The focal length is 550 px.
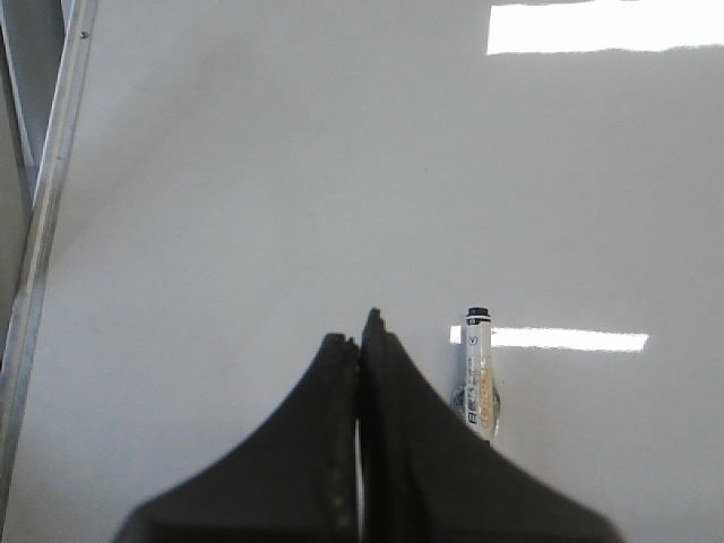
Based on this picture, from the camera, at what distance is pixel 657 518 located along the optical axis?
341mm

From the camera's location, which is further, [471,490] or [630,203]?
[630,203]

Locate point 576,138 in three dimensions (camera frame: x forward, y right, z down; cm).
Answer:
(40.3, 15.4, -7.8)

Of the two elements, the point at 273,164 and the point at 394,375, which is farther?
the point at 273,164

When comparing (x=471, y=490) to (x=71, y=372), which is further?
(x=71, y=372)

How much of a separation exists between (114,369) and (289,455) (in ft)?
1.192

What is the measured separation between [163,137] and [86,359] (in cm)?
17.4

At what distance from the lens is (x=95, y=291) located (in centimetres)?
40.7

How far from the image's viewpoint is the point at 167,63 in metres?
0.451

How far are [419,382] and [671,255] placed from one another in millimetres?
343

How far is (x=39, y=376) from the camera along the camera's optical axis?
395mm

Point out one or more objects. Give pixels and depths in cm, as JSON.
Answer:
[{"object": "pen", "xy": [481, 379], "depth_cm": 34.6}]

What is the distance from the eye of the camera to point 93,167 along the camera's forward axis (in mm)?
433

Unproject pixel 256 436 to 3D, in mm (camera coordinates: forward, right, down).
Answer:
(79, -15, 27)

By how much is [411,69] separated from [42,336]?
1.102ft

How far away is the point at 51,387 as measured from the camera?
0.392m

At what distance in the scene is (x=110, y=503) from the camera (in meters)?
0.369

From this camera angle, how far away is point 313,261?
0.398 metres
